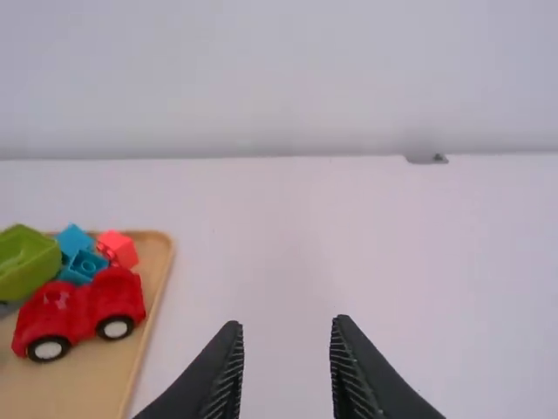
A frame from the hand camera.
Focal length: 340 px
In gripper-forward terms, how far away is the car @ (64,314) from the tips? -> About 5 inches
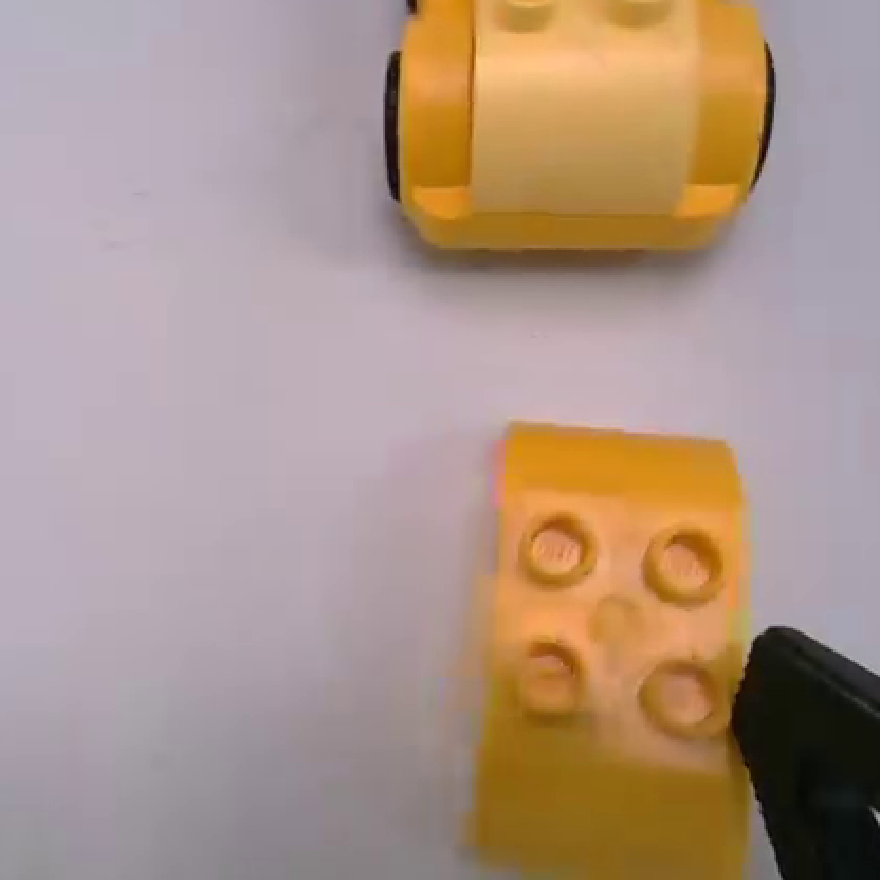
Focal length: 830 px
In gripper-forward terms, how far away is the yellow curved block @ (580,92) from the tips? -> About 2 inches
